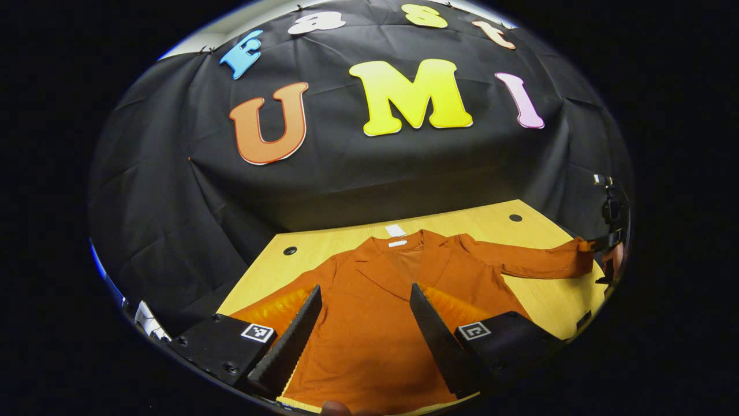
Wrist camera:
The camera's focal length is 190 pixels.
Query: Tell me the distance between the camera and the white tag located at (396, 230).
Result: 58.9 cm
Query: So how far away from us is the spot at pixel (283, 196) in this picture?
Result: 59.9 cm
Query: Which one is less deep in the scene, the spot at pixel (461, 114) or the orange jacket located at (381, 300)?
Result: the orange jacket located at (381, 300)
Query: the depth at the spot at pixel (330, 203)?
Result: 60.8 cm
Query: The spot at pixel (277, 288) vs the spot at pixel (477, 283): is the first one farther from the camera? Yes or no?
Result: yes
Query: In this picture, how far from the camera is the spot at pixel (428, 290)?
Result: 12.5 cm
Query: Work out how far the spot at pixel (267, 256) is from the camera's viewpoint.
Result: 57.2 cm
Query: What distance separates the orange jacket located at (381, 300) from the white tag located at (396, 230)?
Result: 29.3 cm
